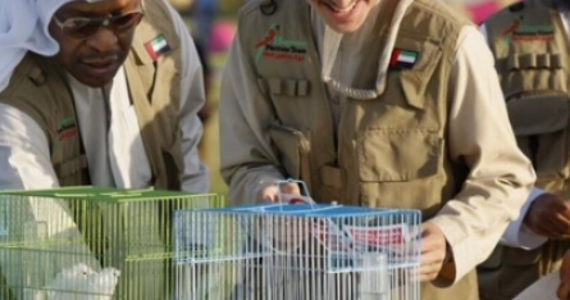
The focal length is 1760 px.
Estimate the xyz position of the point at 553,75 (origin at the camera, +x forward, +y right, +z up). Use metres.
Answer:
(6.21, 0.96, 0.27)

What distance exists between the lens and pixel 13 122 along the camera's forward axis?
5099 millimetres

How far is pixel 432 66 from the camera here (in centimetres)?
479

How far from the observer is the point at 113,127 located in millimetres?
5382

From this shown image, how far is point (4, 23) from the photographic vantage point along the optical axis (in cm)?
530

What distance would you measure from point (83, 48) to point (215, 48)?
107 feet

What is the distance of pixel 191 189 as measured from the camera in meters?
5.81

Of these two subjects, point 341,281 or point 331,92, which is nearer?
point 341,281

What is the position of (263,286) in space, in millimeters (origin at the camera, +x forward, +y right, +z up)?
(4184, -51, -324)

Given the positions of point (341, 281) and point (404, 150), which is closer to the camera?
point (341, 281)

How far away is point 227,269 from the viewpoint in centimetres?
419

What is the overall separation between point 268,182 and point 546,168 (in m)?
1.59

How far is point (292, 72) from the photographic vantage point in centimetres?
501

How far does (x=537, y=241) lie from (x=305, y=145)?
3.97 ft

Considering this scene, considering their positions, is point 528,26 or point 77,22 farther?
point 528,26

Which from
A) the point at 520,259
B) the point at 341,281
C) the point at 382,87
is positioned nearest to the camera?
the point at 341,281

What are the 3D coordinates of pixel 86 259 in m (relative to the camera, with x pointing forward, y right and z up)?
(4.46, -0.50, -0.28)

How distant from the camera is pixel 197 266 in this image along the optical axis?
13.7 ft

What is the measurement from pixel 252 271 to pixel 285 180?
0.62 m

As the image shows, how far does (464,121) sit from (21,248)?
124 cm

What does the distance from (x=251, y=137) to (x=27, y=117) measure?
653mm

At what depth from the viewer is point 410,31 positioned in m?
4.83

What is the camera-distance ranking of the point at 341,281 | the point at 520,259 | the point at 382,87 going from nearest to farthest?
the point at 341,281
the point at 382,87
the point at 520,259
